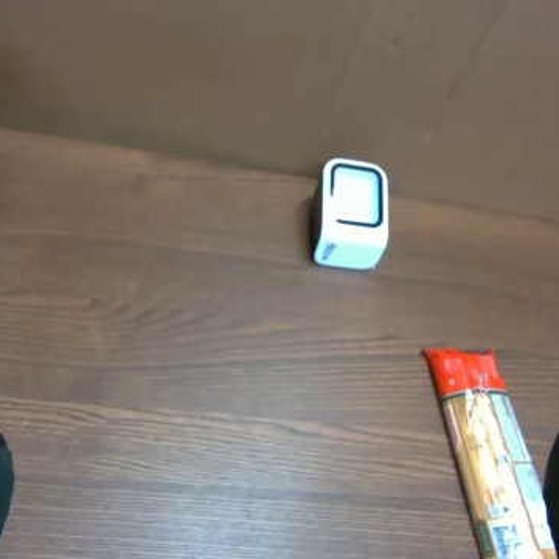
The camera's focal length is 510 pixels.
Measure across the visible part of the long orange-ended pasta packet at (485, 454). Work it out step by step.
Real span: about 7.8 cm
Edges: (457, 462), (524, 444)
Span in pixels = sqrt((524 - 457)^2 + (462 - 444)^2) = 69 px
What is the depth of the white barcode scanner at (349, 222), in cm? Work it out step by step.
Real span: about 14.0 cm
Edges: (349, 160), (349, 267)
Span in pixels = 267 - 160 = 107 px
Depth = focal length * real span / span in pixels = 510 * 14.0 / 107 = 66.7 cm
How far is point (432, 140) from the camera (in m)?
0.709
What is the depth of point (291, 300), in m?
0.633
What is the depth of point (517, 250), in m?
0.777
